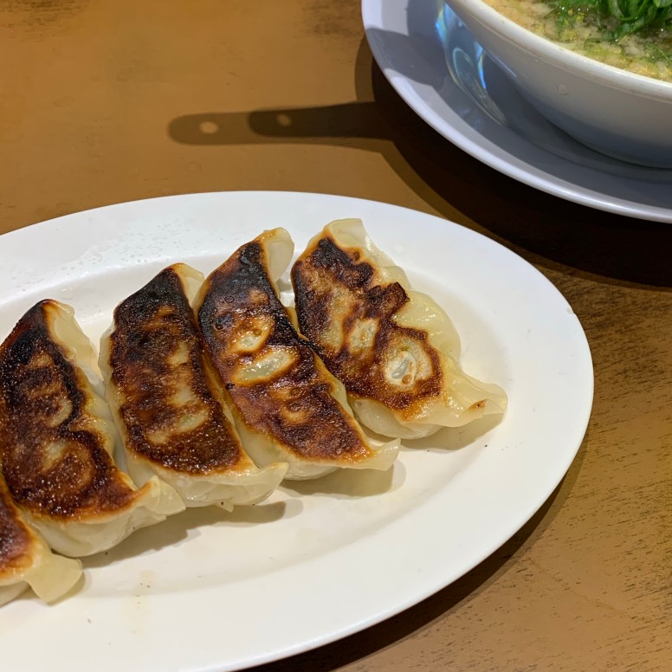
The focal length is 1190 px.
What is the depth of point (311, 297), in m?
0.382
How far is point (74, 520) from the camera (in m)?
0.317
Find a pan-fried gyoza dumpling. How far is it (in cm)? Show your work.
Location: (279, 369)
Edge pixels: (225, 262), (328, 471)
Apparent span = sqrt((328 - 225)**2 + (471 - 262)**2) = 233 px
Actual span ~ 7.0 cm
Distance = focal length * actual span / apparent span = 1190 * 7.0 / 233 = 35.8 cm
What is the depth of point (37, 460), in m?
0.329
